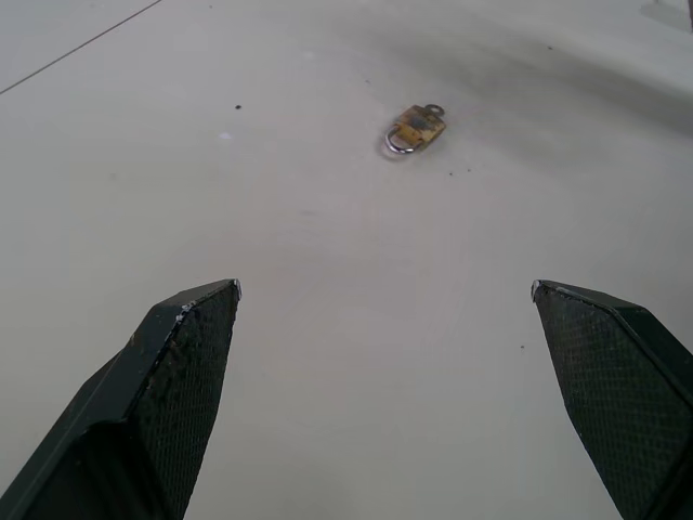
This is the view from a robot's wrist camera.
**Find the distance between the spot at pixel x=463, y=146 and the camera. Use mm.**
252 mm

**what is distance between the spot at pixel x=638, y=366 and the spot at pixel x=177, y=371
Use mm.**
73 mm

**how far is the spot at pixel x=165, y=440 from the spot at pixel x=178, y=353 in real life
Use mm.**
13 mm

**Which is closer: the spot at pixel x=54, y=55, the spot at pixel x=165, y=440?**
the spot at pixel x=165, y=440

